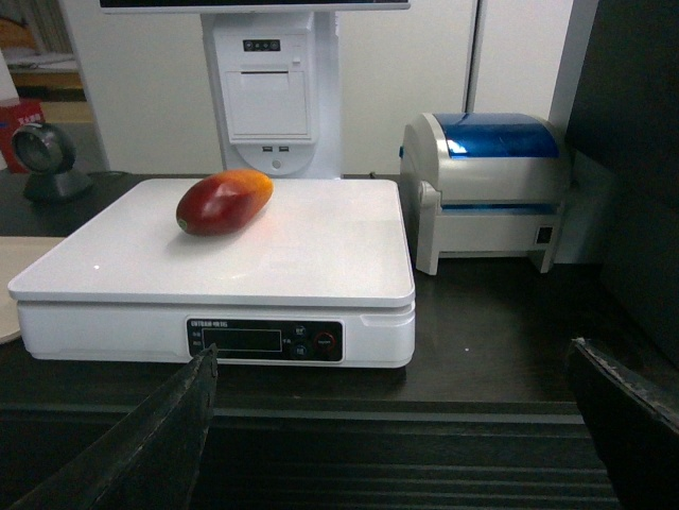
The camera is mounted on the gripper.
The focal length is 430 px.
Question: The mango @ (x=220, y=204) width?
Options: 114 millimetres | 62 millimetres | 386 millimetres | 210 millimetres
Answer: 62 millimetres

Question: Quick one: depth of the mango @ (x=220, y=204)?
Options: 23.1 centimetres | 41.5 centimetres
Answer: 41.5 centimetres

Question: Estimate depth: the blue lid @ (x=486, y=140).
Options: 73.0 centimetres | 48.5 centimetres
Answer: 48.5 centimetres

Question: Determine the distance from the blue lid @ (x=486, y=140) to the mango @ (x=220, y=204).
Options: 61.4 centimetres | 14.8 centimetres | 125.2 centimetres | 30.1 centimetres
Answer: 30.1 centimetres

